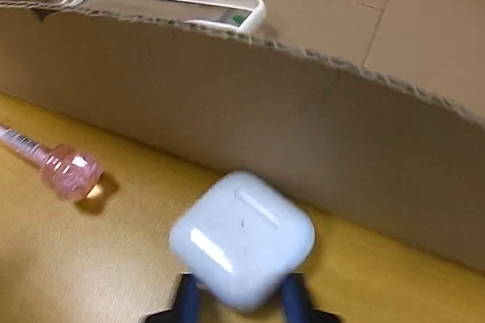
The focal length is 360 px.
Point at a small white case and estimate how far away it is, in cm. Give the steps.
Pixel: (241, 237)
Edge pixels: (201, 281), (284, 197)
Apparent span = √((284 - 201)² + (281 - 197)²) = 118 px
Real span ≈ 4.1 cm
Depth = focal length · real span / apparent span = 360 · 4.1 / 118 = 12.5 cm
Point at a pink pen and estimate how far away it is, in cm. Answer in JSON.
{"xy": [69, 171], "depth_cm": 14.2}
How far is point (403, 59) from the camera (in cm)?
18.4
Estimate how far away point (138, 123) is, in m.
0.14
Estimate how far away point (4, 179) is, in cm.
15.9
